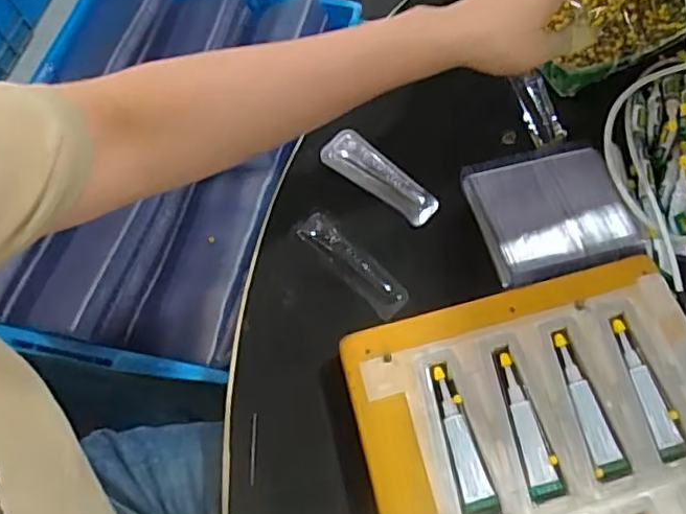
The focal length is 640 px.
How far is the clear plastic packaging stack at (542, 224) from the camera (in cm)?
46.9
